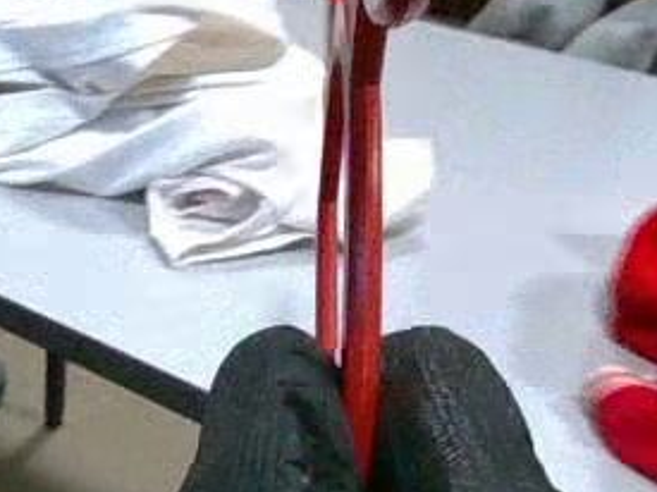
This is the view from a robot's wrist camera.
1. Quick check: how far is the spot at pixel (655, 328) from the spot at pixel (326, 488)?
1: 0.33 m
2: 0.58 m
1
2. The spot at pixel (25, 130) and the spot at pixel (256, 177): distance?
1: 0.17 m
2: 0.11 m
2
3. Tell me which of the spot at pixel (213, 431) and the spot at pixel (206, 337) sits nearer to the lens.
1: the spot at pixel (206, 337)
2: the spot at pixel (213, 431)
2
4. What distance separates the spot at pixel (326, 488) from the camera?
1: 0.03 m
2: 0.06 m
2
